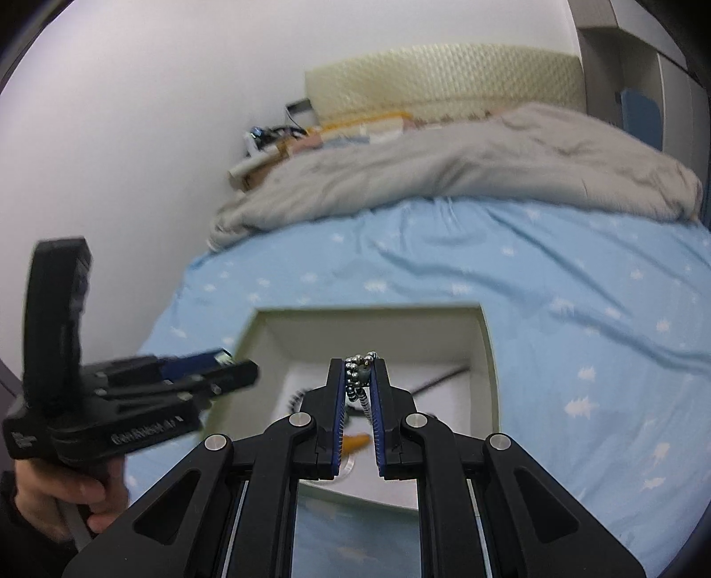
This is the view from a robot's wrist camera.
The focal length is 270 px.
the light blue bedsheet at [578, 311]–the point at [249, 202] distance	31 in
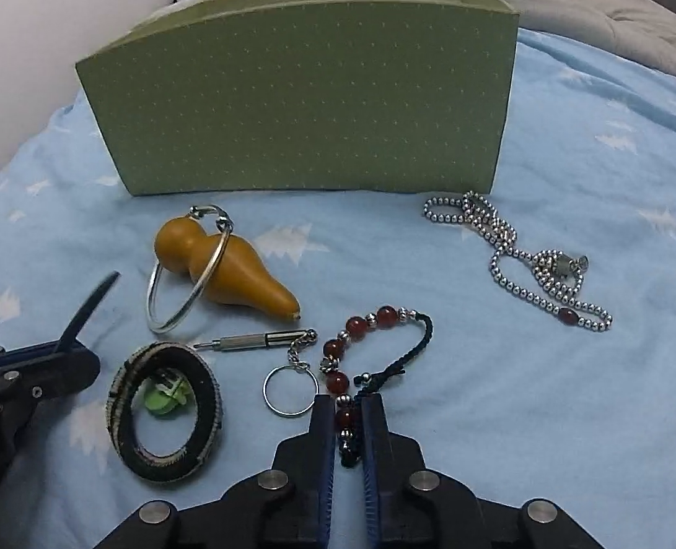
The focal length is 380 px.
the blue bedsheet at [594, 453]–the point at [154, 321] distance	7 in
